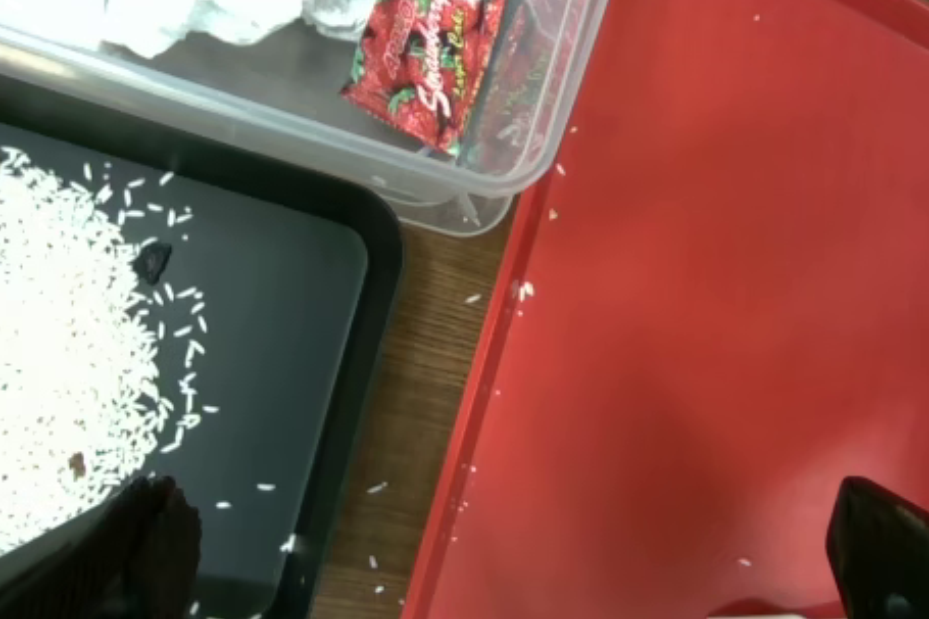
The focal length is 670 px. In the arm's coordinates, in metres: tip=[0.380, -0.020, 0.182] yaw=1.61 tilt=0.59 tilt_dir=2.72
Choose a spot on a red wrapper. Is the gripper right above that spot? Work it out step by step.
Red wrapper: at (433, 23)
Where the gripper would land: (380, 387)
Error right in the image ≈ 0.015 m
Error up in the image ≈ 0.151 m
Image right, in the arm's axes = (cos(yaw), sin(yaw)) = (cos(1.61), sin(1.61)) = (-0.039, 0.999)
Image up, in the arm's axes = (-sin(yaw), cos(yaw)) = (-0.999, -0.039)
Move = error right × image right + error up × image up = 0.015 × (-0.039, 0.999) + 0.151 × (-0.999, -0.039) = (-0.151, 0.009) m
Target = tip + move = (0.380, -0.020) + (-0.151, 0.009) = (0.229, -0.011) m
Distance to move = √((-0.151)² + 0.009²) = 0.151 m
Lined up (within 0.02 m)? 0.151 ≥ 0.02, so no
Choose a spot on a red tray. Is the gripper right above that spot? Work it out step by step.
Red tray: at (772, 242)
Where the gripper would land: (380, 387)
Error right in the image ≈ 0.194 m
Error up in the image ≈ 0.070 m
Image right, in the arm's axes = (cos(yaw), sin(yaw)) = (cos(1.61), sin(1.61)) = (-0.039, 0.999)
Image up, in the arm's axes = (-sin(yaw), cos(yaw)) = (-0.999, -0.039)
Move = error right × image right + error up × image up = 0.194 × (-0.039, 0.999) + 0.070 × (-0.999, -0.039) = (-0.077, 0.191) m
Target = tip + move = (0.380, -0.020) + (-0.077, 0.191) = (0.303, 0.171) m
Distance to move = √((-0.077)² + 0.191²) = 0.206 m
Lined up (within 0.02 m)? 0.206 ≥ 0.02, so no
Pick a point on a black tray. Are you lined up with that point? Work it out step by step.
Black tray: at (292, 254)
Where the gripper would land: (380, 387)
Error right in the image ≈ -0.037 m
Error up in the image ≈ 0.053 m
Image right, in the arm's axes = (cos(yaw), sin(yaw)) = (cos(1.61), sin(1.61)) = (-0.039, 0.999)
Image up, in the arm's axes = (-sin(yaw), cos(yaw)) = (-0.999, -0.039)
Move = error right × image right + error up × image up = -0.037 × (-0.039, 0.999) + 0.053 × (-0.999, -0.039) = (-0.052, -0.039) m
Target = tip + move = (0.380, -0.020) + (-0.052, -0.039) = (0.328, -0.059) m
Distance to move = √((-0.052)² + (-0.039)²) = 0.065 m
Lined up (within 0.02 m)? 0.065 ≥ 0.02, so no
